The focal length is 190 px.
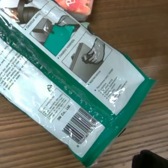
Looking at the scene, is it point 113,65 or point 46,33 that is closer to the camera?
point 46,33

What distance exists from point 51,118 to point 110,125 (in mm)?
74

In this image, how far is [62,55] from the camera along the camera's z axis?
0.721ft

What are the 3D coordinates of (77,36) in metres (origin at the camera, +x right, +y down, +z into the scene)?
(-0.008, -0.054, 0.225)

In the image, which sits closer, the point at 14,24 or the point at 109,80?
the point at 14,24

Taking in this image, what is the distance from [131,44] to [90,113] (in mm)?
131

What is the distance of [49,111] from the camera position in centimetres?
22.3

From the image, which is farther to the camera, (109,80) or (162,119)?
(162,119)

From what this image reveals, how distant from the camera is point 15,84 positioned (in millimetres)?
211

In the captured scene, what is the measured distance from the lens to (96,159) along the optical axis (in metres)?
0.243

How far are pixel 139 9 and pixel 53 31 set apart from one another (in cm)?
16.1

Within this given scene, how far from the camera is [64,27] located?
0.222 meters

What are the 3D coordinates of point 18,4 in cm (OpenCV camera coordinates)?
(-7.3, -8.9, 20.8)

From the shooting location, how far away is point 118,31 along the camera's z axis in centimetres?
30.0

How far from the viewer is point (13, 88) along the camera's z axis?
0.211m

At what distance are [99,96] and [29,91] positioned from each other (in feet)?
0.271

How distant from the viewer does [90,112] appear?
23.6 centimetres

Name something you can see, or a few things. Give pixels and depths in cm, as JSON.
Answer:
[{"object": "package", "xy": [27, 73], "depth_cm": 21.2}]
